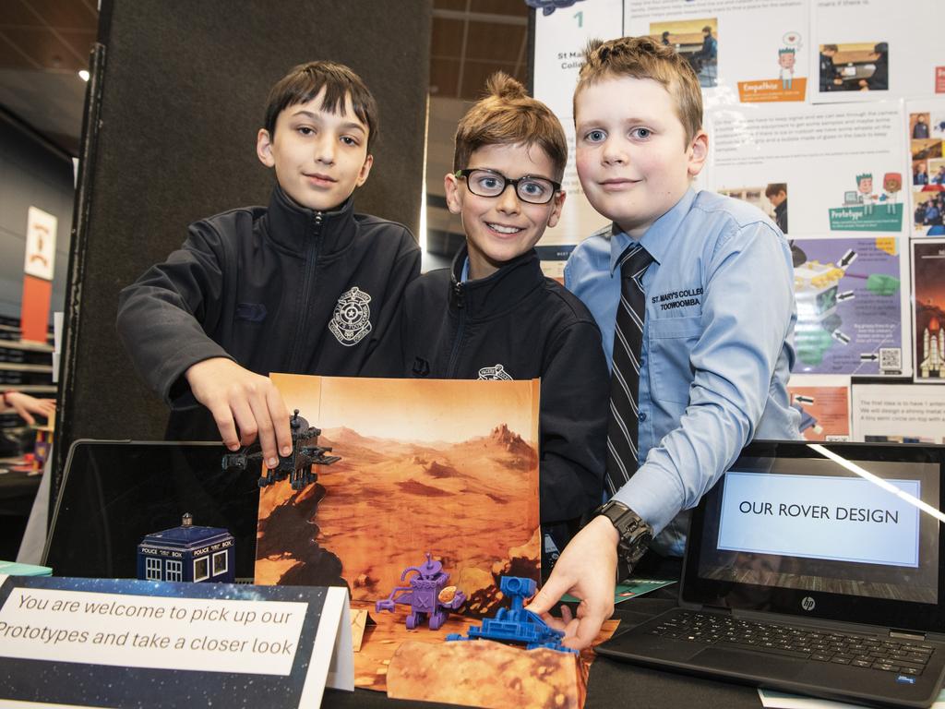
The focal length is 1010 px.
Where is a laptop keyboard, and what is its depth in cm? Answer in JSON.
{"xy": [797, 642], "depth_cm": 92.0}
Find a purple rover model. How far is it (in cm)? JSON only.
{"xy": [424, 595], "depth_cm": 94.9}
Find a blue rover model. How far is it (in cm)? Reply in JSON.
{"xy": [517, 621], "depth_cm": 85.6}
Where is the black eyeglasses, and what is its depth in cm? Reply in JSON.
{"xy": [501, 182], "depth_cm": 139.1}
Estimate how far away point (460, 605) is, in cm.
96.8
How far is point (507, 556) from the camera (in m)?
0.995
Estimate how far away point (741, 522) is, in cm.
105.6
